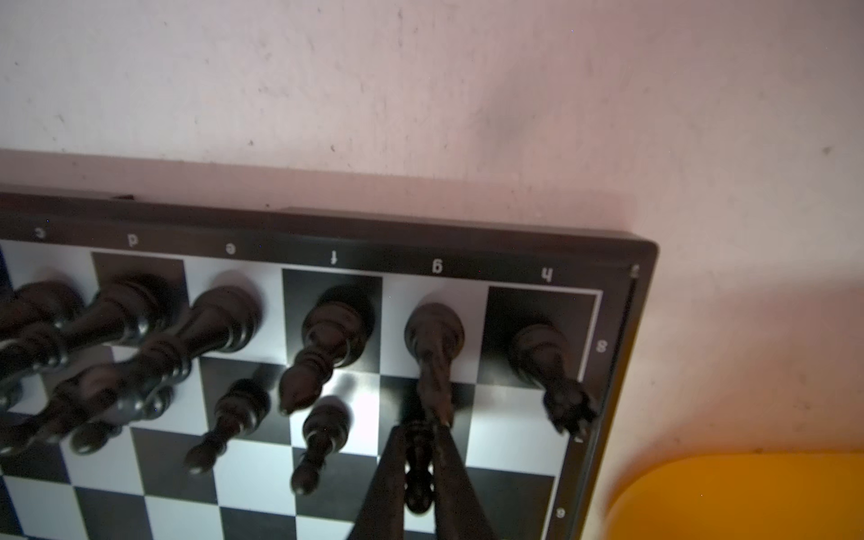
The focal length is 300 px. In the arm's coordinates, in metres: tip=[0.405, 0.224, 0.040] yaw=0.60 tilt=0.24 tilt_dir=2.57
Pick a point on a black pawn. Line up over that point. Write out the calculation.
Black pawn: at (328, 422)
Where the gripper would land: (412, 441)
Error right in the picture ≈ -0.028 m
Error up in the picture ≈ 0.001 m
Picture right, in the arm's axes = (cos(yaw), sin(yaw)) = (cos(0.60), sin(0.60)) = (0.825, 0.565)
Picture up, in the arm's axes = (-sin(yaw), cos(yaw)) = (-0.565, 0.825)
Move = error right · picture right + error up · picture up = -0.028 · (0.825, 0.565) + 0.001 · (-0.565, 0.825) = (-0.024, -0.015) m
Goal = tip + move = (0.405, 0.224) + (-0.024, -0.015) = (0.381, 0.209) m
Length of the move = √((-0.024)² + (-0.015)²) = 0.028 m
Lined up already (within 0.02 m)? 0.028 ≥ 0.02, so no
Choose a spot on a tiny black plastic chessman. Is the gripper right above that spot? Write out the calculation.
Tiny black plastic chessman: at (538, 347)
Where the gripper would land: (412, 441)
Error right in the picture ≈ 0.034 m
Error up in the picture ≈ 0.031 m
Picture right, in the arm's axes = (cos(yaw), sin(yaw)) = (cos(0.60), sin(0.60)) = (0.825, 0.565)
Picture up, in the arm's axes = (-sin(yaw), cos(yaw)) = (-0.565, 0.825)
Move = error right · picture right + error up · picture up = 0.034 · (0.825, 0.565) + 0.031 · (-0.565, 0.825) = (0.011, 0.045) m
Goal = tip + move = (0.405, 0.224) + (0.011, 0.045) = (0.416, 0.269) m
Length of the move = √(0.011² + 0.045²) = 0.046 m
Lined up (within 0.02 m)? 0.046 ≥ 0.02, so no
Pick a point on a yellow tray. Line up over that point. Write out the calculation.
Yellow tray: at (748, 496)
Where the gripper would land: (412, 441)
Error right in the picture ≈ 0.105 m
Error up in the picture ≈ -0.016 m
Picture right, in the arm's axes = (cos(yaw), sin(yaw)) = (cos(0.60), sin(0.60)) = (0.825, 0.565)
Picture up, in the arm's axes = (-sin(yaw), cos(yaw)) = (-0.565, 0.825)
Move = error right · picture right + error up · picture up = 0.105 · (0.825, 0.565) + (-0.016) · (-0.565, 0.825) = (0.096, 0.046) m
Goal = tip + move = (0.405, 0.224) + (0.096, 0.046) = (0.501, 0.270) m
Length of the move = √(0.096² + 0.046²) = 0.106 m
Lined up already (within 0.02 m)? 0.106 ≥ 0.02, so no
